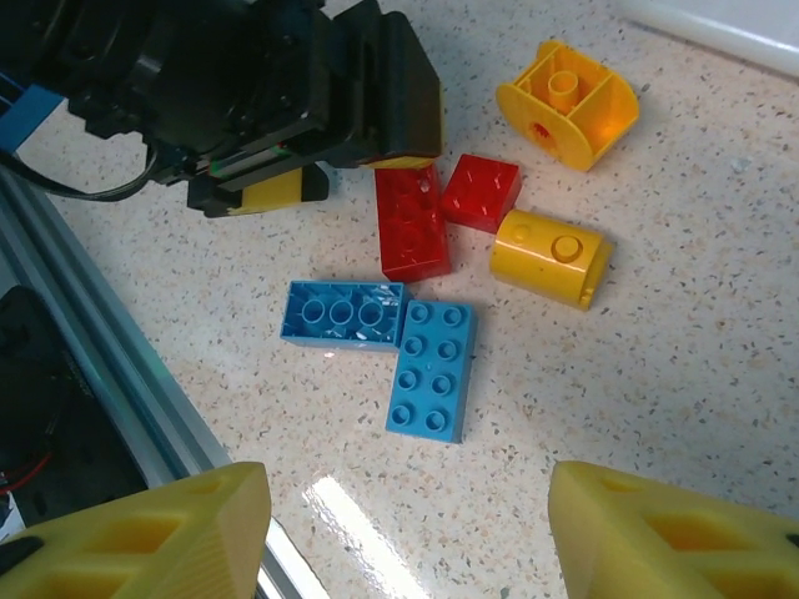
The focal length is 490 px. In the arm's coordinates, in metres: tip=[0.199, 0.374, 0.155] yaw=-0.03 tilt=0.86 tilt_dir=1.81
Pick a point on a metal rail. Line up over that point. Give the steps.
Metal rail: pixel (88, 374)
Spot straight below the gripper: (501, 487)
Offset right in the image ≈ -0.261 m
Offset up in the image ≈ 0.069 m
Image right, in the arm's axes = (cos(yaw), sin(yaw)) = (cos(-0.03), sin(-0.03)) = (1.000, -0.030)
Image up, in the arm's axes = (-sin(yaw), cos(yaw)) = (0.030, 1.000)
Move = offset right × image right + offset up × image up = -0.261 × (1.000, -0.030) + 0.069 × (0.030, 1.000) = (-0.259, 0.077) m
Target = tip + move = (0.199, 0.374) + (-0.259, 0.077) = (-0.060, 0.451) m
Distance to move = √((-0.259)² + 0.077²) = 0.270 m
Lined up to begin with (within 0.02 m)? 0.270 ≥ 0.02, so no
